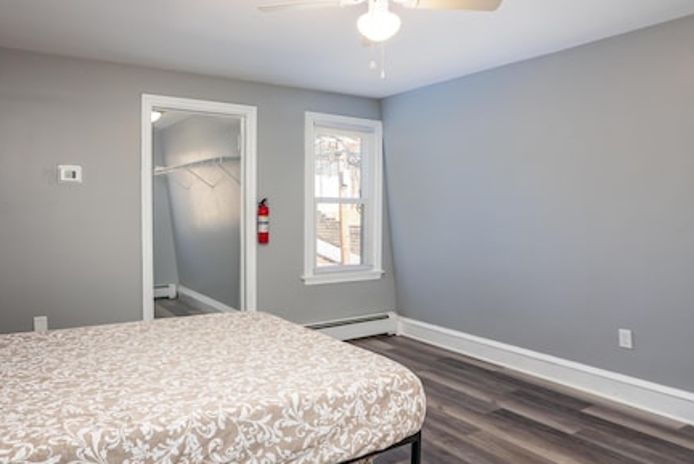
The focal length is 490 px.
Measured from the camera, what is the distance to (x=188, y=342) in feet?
7.89

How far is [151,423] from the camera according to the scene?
4.78ft

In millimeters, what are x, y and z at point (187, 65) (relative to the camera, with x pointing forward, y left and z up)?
(3706, 1248, 1295)

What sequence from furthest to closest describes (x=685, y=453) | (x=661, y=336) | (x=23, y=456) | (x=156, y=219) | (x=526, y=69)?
(x=156, y=219)
(x=526, y=69)
(x=661, y=336)
(x=685, y=453)
(x=23, y=456)

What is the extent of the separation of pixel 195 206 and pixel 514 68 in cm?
389

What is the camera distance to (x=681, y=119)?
316 centimetres

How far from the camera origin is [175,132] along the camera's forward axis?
6072 mm

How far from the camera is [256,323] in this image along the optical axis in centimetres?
284

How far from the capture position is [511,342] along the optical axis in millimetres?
4106

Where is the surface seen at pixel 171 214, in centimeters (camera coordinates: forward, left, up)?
(671, 250, 25)

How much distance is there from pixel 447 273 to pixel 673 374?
1.83 meters

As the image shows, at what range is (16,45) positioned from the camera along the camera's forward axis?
3167 mm

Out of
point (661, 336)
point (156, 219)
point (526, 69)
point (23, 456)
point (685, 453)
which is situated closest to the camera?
point (23, 456)

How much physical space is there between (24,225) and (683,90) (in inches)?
172

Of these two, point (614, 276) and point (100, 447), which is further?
point (614, 276)

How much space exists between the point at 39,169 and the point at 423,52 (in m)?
2.89

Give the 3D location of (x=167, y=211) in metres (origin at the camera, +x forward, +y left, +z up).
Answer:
(6.73, 2.55, 0.29)

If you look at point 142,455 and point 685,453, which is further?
point 685,453

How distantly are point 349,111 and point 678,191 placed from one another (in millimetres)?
2794

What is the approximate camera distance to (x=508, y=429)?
117 inches

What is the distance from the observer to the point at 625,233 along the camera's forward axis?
11.2 ft

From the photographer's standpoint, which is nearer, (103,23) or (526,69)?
(103,23)

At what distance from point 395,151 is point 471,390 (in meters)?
2.44
